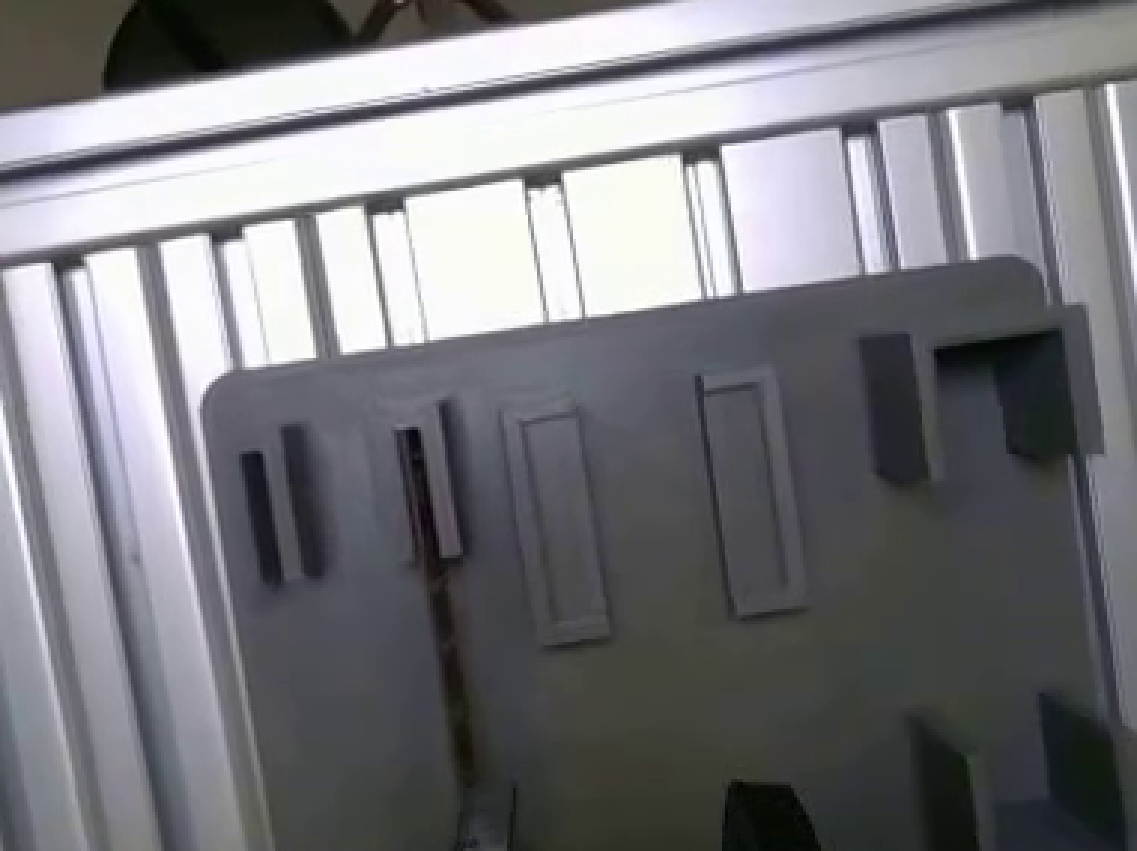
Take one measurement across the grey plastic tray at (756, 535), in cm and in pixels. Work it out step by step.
Actual span ≈ 20.7 cm
Edges: (265, 785), (1097, 660)
Span in pixels = sqrt((1097 - 265)^2 + (785 - 660)^2) = 841 px
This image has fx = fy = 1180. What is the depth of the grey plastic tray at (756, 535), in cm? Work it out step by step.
Distance = focal length * actual span / span in pixels = 1180 * 20.7 / 841 = 29.0 cm
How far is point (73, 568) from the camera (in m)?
0.294
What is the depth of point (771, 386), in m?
0.278
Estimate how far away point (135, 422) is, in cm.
29.2
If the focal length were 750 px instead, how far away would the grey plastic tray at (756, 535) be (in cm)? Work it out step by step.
Distance = focal length * actual span / span in pixels = 750 * 20.7 / 841 = 18.5 cm
